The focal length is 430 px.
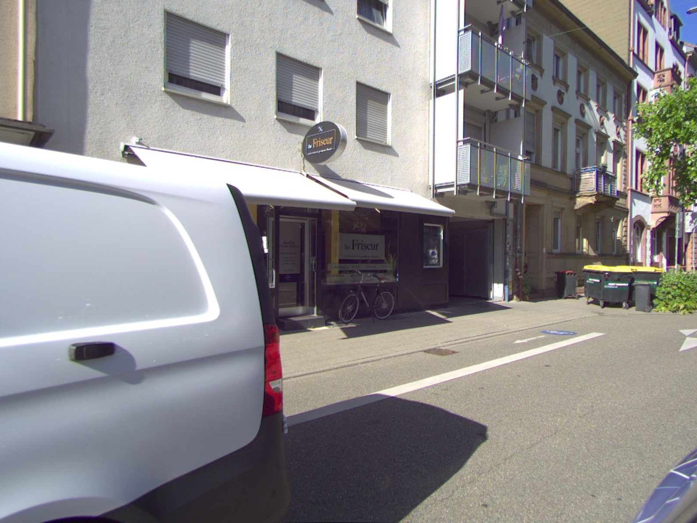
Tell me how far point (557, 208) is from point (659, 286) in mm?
4772

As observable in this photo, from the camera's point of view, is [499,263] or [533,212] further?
[533,212]

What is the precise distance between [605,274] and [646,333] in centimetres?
553

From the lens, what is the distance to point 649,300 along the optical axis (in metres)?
14.0

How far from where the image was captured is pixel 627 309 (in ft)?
45.6

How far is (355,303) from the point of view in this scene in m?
9.88

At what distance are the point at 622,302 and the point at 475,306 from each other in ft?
20.6

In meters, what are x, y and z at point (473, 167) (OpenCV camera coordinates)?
(3.22, -2.33, 11.14)

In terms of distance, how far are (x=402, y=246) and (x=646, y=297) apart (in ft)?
28.1

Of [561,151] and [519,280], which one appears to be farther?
[561,151]

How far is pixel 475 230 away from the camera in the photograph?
1578cm

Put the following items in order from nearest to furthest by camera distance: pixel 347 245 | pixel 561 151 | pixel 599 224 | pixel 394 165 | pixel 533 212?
pixel 347 245 → pixel 394 165 → pixel 533 212 → pixel 561 151 → pixel 599 224

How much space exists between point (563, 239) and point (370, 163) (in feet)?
37.6

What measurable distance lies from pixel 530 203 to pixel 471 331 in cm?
972

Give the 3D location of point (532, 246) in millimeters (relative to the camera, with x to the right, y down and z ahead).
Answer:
(7245, -588, 17124)

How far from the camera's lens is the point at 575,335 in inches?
357

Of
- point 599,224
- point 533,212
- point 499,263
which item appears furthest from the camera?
point 599,224

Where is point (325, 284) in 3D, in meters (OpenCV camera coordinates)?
(-0.50, 0.50, 9.70)

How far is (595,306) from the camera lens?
47.0 feet

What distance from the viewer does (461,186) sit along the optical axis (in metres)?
11.6

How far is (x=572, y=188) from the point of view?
60.1 feet

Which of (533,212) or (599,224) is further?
(599,224)

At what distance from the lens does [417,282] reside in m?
11.8
